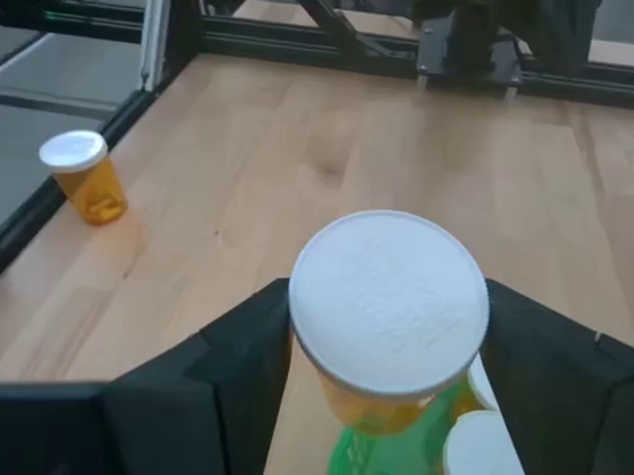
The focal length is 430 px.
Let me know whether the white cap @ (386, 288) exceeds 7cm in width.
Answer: No.
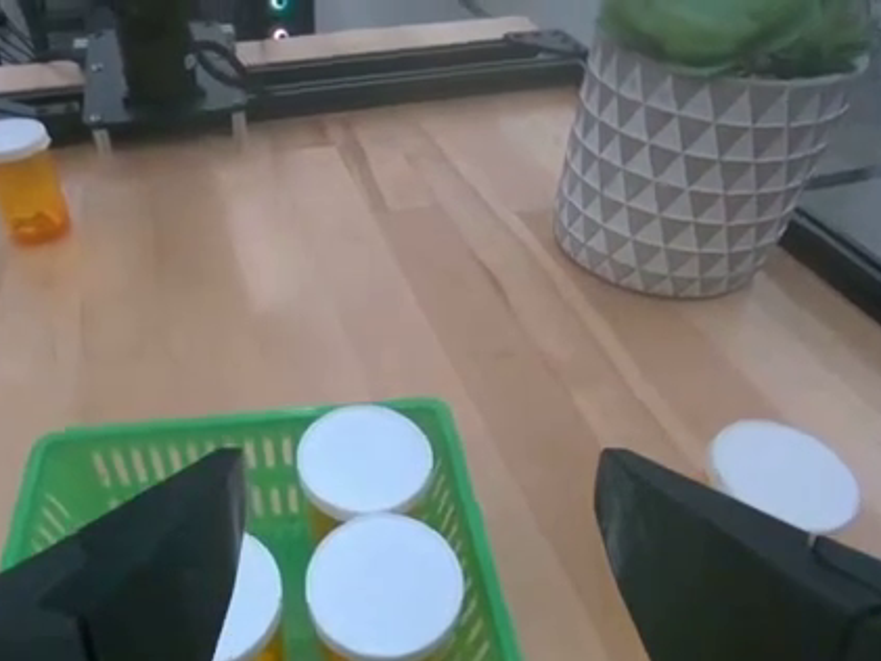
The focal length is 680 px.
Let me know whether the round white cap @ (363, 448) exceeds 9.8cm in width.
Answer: No.
